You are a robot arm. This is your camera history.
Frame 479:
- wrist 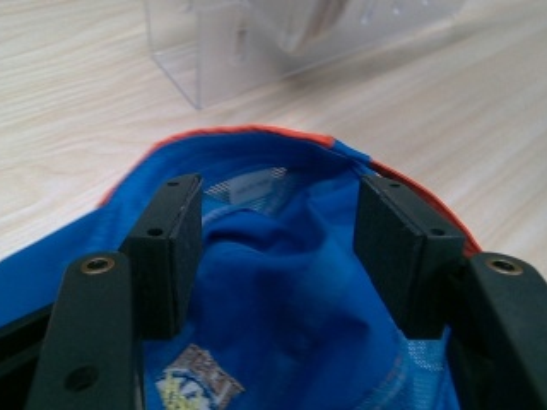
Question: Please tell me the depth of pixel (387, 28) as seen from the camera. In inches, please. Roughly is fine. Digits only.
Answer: 12

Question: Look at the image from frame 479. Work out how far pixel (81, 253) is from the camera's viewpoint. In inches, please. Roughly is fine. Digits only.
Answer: 5

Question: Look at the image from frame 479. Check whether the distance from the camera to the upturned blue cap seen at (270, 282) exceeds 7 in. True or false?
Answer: False.

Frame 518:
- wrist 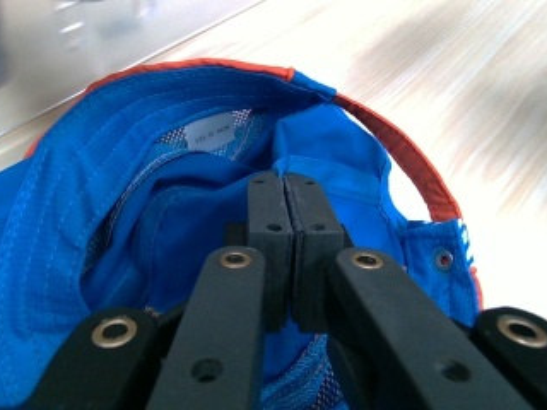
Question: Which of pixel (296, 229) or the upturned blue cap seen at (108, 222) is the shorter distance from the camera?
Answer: pixel (296, 229)

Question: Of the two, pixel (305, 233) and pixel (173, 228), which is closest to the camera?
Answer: pixel (305, 233)

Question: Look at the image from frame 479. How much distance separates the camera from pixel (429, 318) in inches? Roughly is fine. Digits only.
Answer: 3

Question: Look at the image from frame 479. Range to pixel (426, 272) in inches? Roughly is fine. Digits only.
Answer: 3

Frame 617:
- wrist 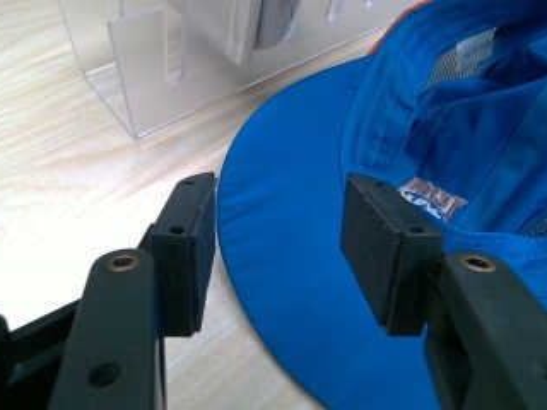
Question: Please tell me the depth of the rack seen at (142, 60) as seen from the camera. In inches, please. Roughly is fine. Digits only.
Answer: 7

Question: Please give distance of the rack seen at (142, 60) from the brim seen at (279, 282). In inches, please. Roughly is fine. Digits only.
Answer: 5

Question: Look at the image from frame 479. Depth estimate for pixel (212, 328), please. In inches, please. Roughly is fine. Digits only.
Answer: 6

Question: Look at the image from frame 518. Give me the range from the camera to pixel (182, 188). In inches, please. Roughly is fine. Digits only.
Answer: 5

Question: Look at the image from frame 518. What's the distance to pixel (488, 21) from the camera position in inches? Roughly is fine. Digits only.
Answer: 12

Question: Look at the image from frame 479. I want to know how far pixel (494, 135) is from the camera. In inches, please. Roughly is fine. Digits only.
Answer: 11

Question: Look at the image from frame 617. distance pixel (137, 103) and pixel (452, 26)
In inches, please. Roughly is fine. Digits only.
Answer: 7

